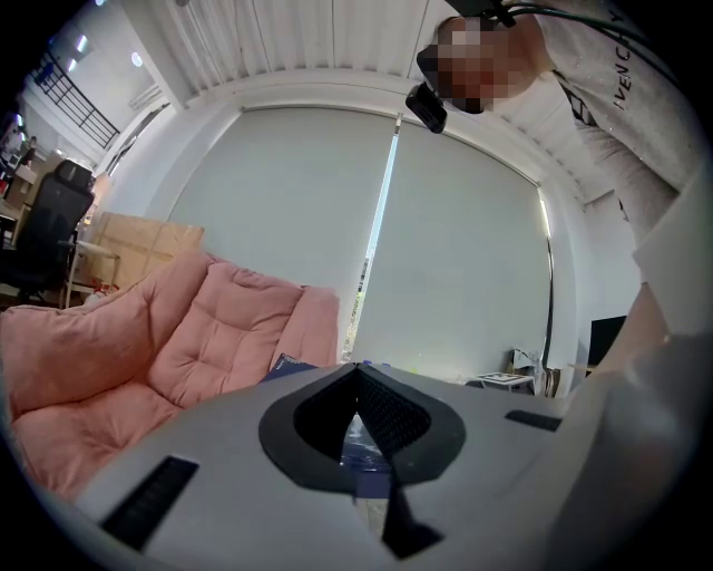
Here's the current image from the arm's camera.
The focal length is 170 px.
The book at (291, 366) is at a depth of 25.4 centimetres.
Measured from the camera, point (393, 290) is 86.7 centimetres away.
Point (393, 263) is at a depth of 89.2 centimetres.
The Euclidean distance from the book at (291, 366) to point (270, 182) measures 119.2 centimetres.
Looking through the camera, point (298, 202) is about 95.1 centimetres away.
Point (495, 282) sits 91.6 centimetres from the camera.
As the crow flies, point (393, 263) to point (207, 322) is 85.0 centimetres.
